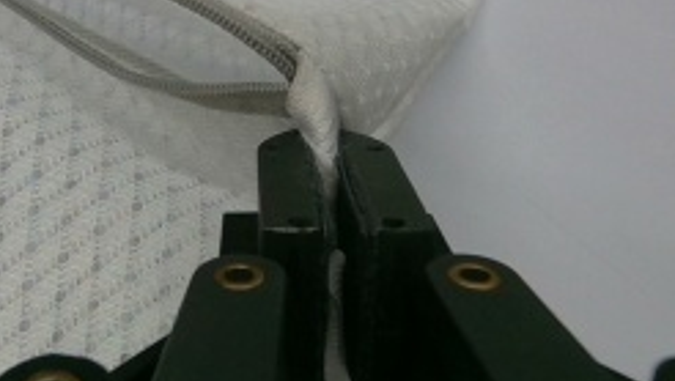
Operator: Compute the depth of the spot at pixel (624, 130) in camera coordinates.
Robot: I'd estimate 23.0 cm.
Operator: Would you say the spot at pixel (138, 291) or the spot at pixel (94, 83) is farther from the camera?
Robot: The spot at pixel (94, 83) is further.
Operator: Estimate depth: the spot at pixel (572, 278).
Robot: Approximately 19.1 cm.
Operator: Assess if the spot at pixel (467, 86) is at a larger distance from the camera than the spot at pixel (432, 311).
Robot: Yep
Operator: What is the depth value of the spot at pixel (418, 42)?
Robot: 20.1 cm.
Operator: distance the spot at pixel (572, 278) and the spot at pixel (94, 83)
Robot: About 15.7 cm, straight-line.
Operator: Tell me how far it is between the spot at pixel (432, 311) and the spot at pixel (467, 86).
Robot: Roughly 16.4 cm.
